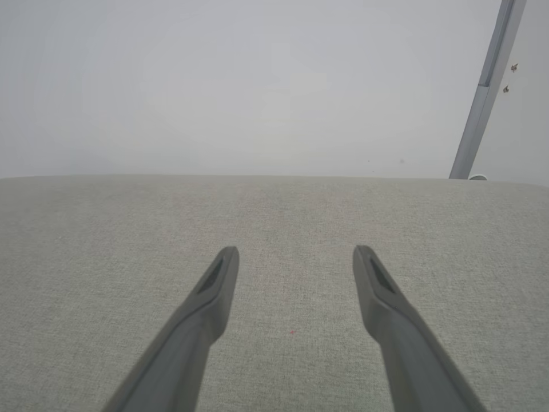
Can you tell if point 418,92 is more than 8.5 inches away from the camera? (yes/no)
Yes

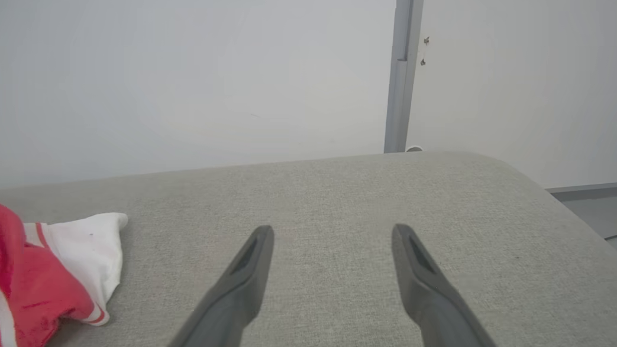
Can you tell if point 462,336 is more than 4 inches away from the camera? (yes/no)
No

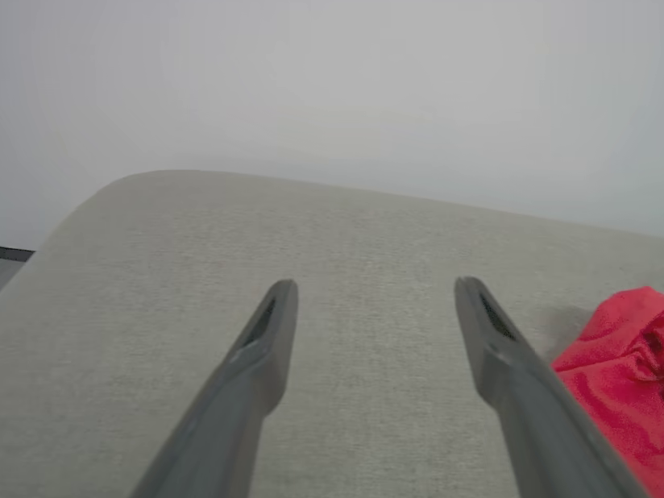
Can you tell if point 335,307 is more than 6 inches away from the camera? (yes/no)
Yes

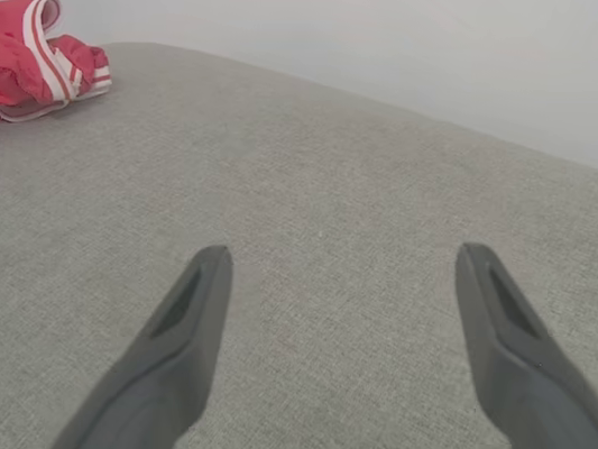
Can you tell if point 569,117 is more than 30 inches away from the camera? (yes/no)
No

